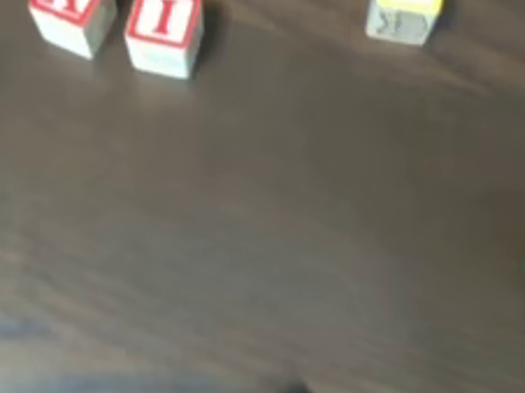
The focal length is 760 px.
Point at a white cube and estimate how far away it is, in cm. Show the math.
Location: (166, 19)
Edges: (129, 22), (200, 38)
Span in the image = sqrt((200 - 129)**2 + (38 - 22)**2) = 73 px
Actual span ~ 3.4 cm
Depth = focal length * actual span / span in the image = 760 * 3.4 / 73 = 35.4 cm
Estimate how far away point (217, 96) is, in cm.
37.6
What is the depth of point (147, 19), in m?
0.35
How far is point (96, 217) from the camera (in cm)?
36.7
